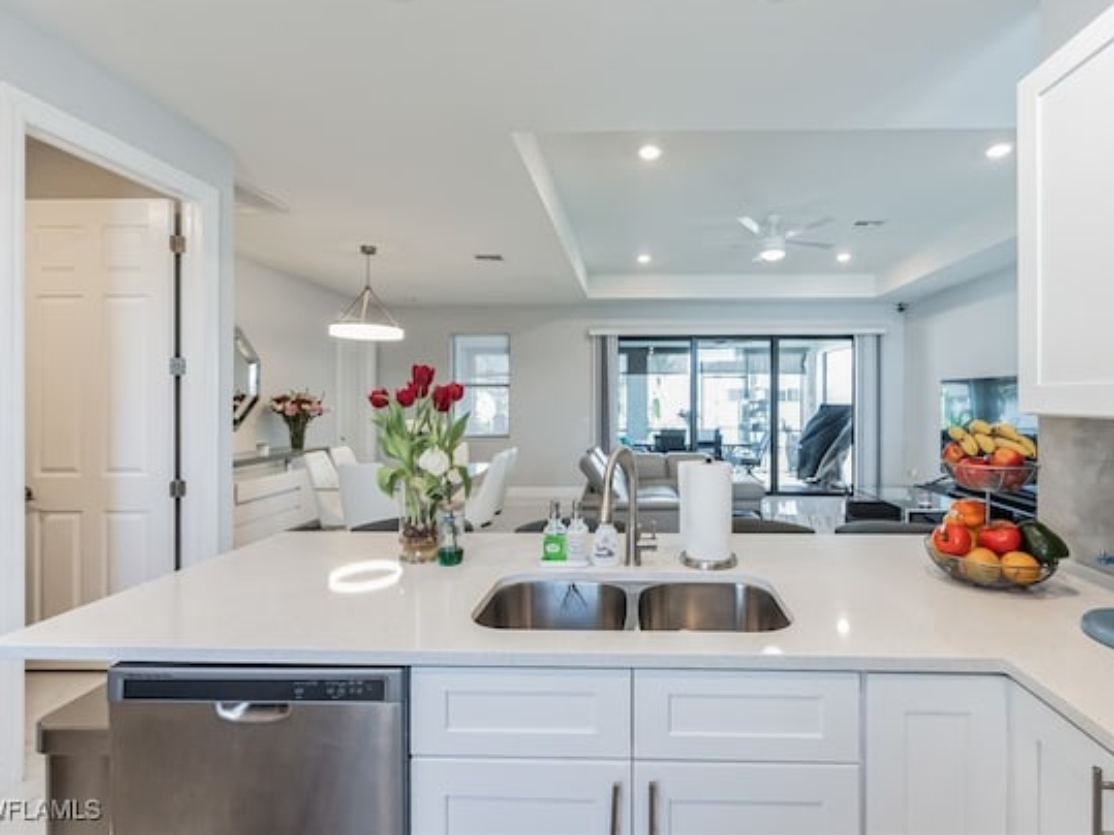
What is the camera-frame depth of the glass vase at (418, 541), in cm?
175.2
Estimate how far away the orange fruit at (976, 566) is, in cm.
146.6
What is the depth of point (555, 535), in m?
1.719
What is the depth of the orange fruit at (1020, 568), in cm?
142.8
